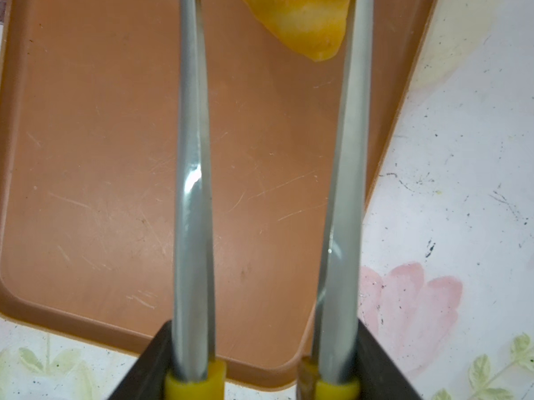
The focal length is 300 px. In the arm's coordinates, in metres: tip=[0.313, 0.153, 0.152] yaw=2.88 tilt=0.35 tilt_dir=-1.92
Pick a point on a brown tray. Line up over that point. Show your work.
Brown tray: at (73, 265)
Spot straight below the gripper: (254, 213)
Gap right in the picture ≈ -0.142 m
Gap up in the picture ≈ -0.041 m
Picture right, in the arm's axes = (cos(yaw), sin(yaw)) = (cos(2.88), sin(2.88)) = (-0.966, 0.259)
Picture up, in the arm's axes = (-sin(yaw), cos(yaw)) = (-0.259, -0.966)
Move = gap right × picture right + gap up × picture up = -0.142 × (-0.966, 0.259) + (-0.041) × (-0.259, -0.966) = (0.148, 0.003) m
Goal = tip + move = (0.313, 0.153) + (0.148, 0.003) = (0.461, 0.156) m
Distance to move = √(0.148² + 0.003²) = 0.148 m
Lined up before moving (within 0.02 m)? 0.148 ≥ 0.02, so no
